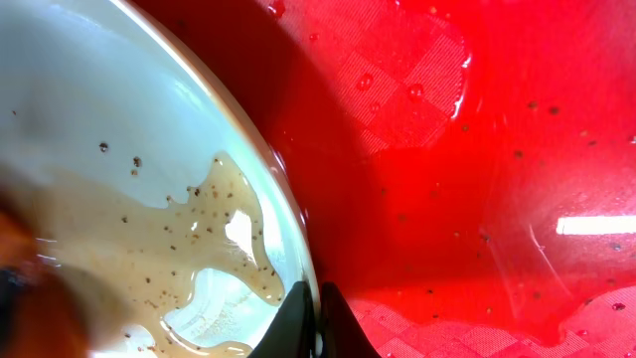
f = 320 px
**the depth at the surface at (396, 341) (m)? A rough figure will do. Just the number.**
0.10

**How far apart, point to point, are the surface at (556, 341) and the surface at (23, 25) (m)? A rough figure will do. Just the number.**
0.17

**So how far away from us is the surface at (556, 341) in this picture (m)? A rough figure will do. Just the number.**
0.09

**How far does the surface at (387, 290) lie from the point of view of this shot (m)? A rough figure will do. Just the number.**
0.10

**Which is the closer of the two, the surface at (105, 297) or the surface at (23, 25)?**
surface at (23, 25)

